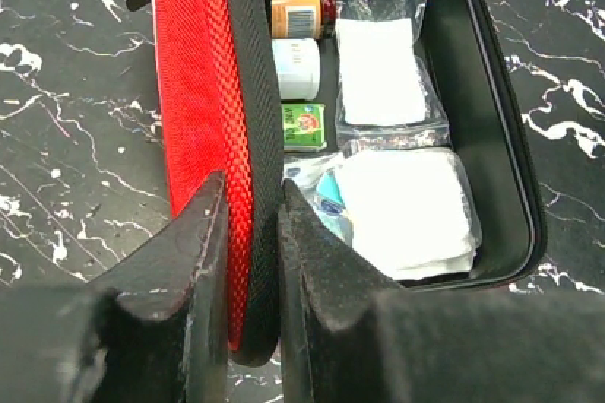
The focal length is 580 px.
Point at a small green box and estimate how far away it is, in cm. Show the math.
Position in the image: (303, 120)
Opposite edges: (304, 104), (304, 151)
Size in pixels = 151 - 104 = 47 px
Real size ≈ 3.4 cm
Depth = focal length · real size / size in pixels = 580 · 3.4 / 47 = 42.0 cm
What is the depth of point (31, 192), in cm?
40.3
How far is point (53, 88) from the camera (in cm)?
43.0
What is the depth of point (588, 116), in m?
0.487
